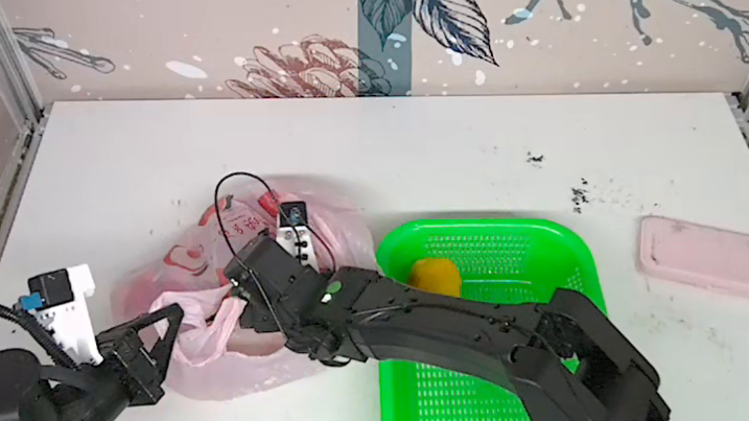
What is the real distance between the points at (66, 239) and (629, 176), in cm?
84.0
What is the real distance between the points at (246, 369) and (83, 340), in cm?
20.7
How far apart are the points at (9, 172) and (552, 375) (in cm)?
99.2
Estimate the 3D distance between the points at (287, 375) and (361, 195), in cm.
35.2
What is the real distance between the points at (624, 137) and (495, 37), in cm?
26.2
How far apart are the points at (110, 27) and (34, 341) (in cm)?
65.3
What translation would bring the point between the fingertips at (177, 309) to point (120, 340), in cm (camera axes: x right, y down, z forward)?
-2.6, 0.8, -9.8
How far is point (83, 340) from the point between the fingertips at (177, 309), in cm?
10.7
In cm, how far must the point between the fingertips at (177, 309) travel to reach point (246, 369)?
11.8
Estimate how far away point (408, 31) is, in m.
1.208
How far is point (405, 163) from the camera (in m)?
1.175
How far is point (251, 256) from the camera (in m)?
0.743
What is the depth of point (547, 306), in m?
0.590
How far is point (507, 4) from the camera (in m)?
1.170
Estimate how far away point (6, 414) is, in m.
0.553
